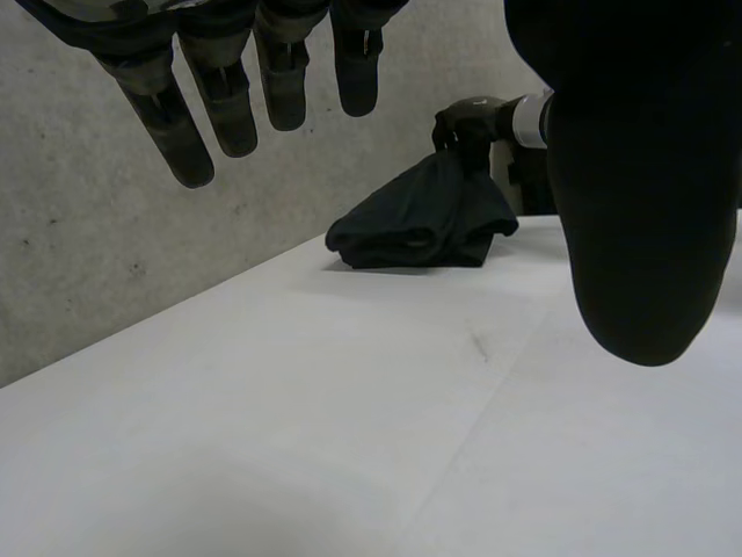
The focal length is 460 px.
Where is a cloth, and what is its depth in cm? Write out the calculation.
Pixel: (436, 217)
Edge pixels: (369, 267), (494, 184)
Apparent size = sqrt((494 - 369)^2 + (267 - 184)^2) = 150 px
Actual size ≈ 20.6 cm
Distance = focal length * actual size / apparent size = 460 * 20.6 / 150 = 63.2 cm
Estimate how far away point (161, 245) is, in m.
0.686
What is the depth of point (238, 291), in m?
0.692
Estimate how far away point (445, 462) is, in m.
0.272
